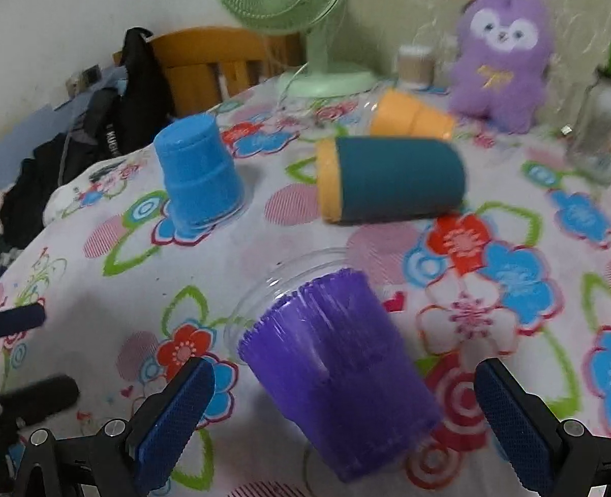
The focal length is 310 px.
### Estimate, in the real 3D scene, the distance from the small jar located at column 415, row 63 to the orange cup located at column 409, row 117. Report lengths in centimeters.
26.3 cm.

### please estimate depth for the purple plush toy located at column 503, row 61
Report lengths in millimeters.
282 mm.

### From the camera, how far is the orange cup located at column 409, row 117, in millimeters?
243 mm.

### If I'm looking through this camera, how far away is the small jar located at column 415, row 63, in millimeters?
414 mm.

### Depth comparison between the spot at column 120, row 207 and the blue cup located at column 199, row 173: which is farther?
The spot at column 120, row 207.

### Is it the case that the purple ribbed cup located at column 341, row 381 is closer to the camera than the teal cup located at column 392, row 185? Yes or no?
Yes.

